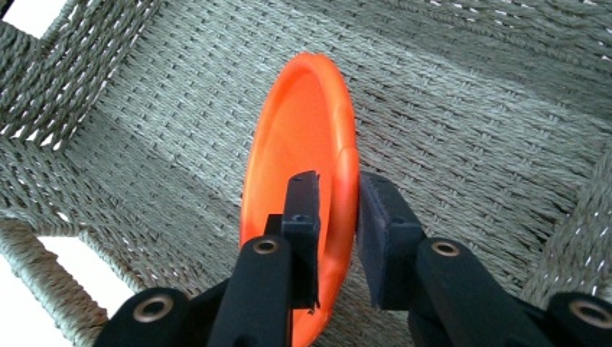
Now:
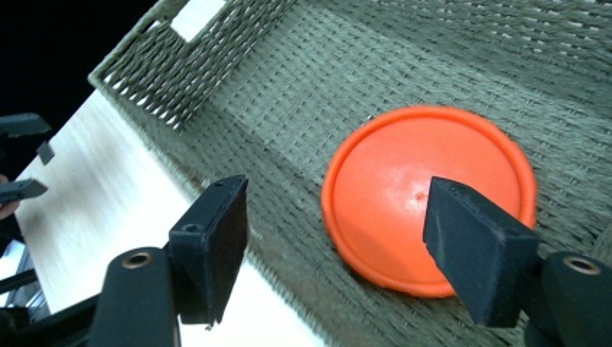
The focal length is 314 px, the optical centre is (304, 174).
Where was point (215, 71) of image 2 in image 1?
[95, 70]
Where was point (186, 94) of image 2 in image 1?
[60, 105]
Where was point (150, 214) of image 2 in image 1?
hidden
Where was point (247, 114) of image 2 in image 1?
[145, 123]
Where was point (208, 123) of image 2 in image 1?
[99, 138]
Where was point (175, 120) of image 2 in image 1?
[53, 139]
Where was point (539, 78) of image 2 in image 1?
[474, 54]
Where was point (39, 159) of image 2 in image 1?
out of view
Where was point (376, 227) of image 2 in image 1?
hidden
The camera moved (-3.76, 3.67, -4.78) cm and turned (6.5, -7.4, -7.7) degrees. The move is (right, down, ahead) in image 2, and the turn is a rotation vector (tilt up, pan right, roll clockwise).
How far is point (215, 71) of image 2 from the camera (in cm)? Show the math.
In image 1: (95, 70)
Lens distortion: small
Without the rotation = (95, 70) rotated by (-6.5, 7.4, 7.7) degrees = (166, 92)
Shift in x = 166 - 215 = -49 px
Pixels from centre = 166 - 304 = -138 px
Depth = (focal length * move right - pixels from centre * move ahead) / shift = (314 * (-3.76) - (-138) * (-4.78)) / (-49) = (-1180.64 - 659.64) / (-49) = -1840.28 / (-49) = 37.6 cm
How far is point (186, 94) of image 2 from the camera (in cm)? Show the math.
In image 1: (60, 105)
Lens distortion: small
Without the rotation = (60, 105) rotated by (-6.5, 7.4, 7.7) degrees = (131, 120)
Shift in x = 131 - 186 = -55 px
Pixels from centre = 131 - 304 = -173 px
Depth = (focal length * move right - pixels from centre * move ahead) / shift = (314 * (-3.76) - (-173) * (-4.78)) / (-55) = (-1180.64 - 826.94) / (-55) = -2007.58 / (-55) = 36.5 cm
